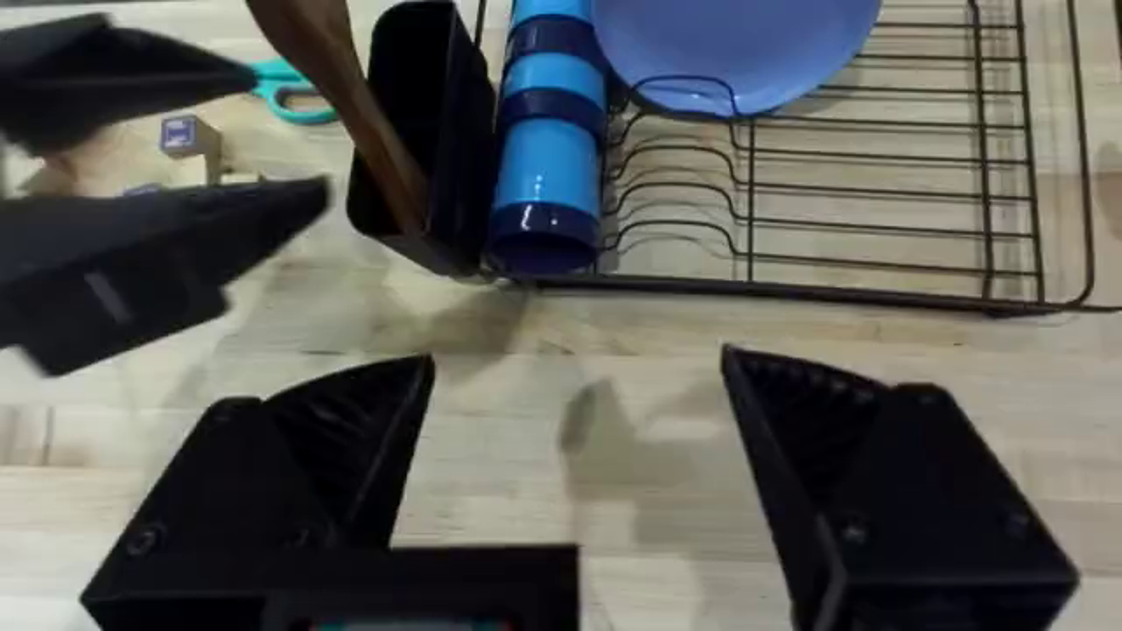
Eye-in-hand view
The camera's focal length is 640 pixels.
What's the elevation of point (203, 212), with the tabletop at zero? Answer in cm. About 26.4 centimeters
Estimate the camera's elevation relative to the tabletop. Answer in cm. About 45.7 centimeters
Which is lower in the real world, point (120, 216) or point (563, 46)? Point (563, 46)
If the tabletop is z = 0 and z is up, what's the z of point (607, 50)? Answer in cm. About 7.2 centimeters
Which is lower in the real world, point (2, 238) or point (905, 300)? Point (905, 300)
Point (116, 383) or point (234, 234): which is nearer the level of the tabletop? Point (116, 383)
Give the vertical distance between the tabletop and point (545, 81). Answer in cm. About 9.1 centimeters
